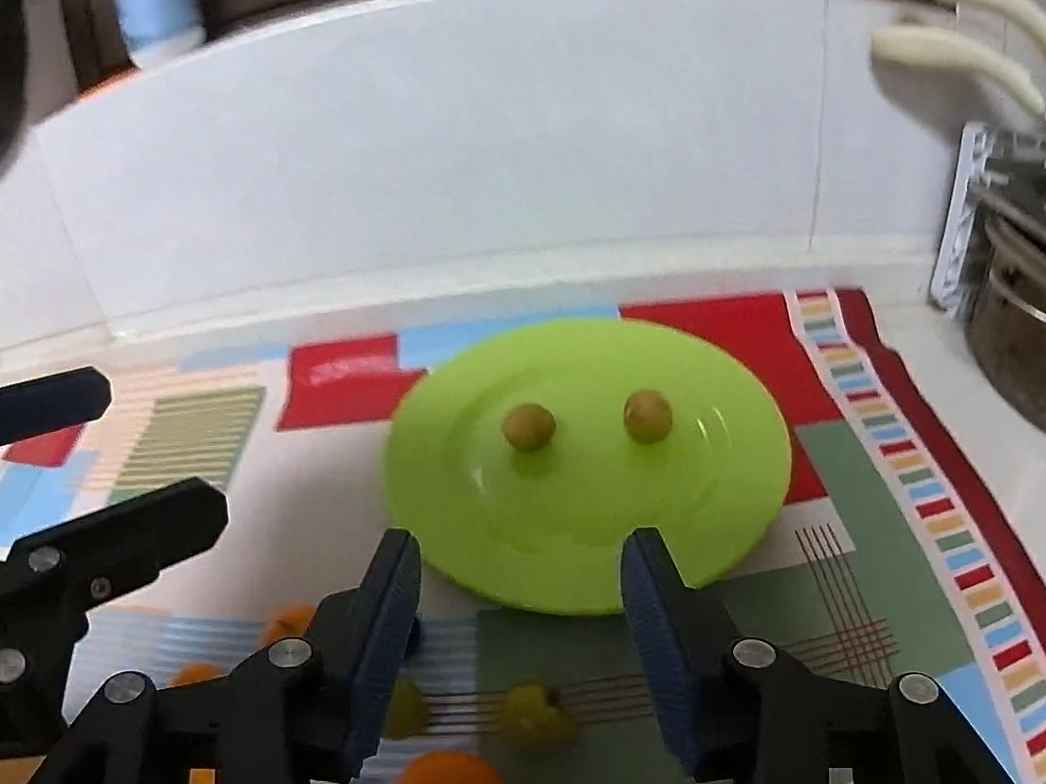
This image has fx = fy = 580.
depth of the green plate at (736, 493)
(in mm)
267 millimetres.
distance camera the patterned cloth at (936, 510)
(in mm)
252 millimetres.
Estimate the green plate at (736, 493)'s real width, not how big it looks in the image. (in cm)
21.3 centimetres.
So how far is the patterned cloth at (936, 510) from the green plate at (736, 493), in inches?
4.9 inches.
